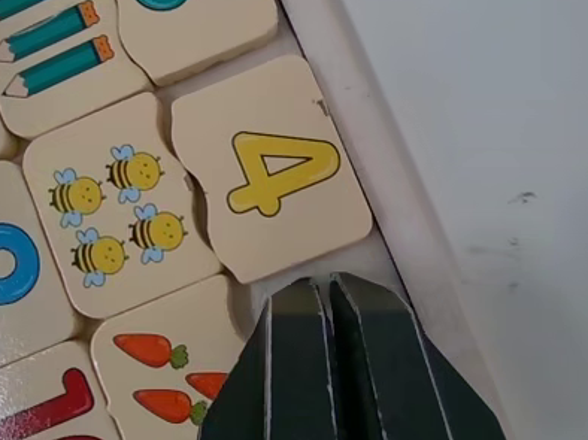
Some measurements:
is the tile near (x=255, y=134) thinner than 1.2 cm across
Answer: no
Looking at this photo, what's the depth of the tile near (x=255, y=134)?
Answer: It's 10.7 cm away.
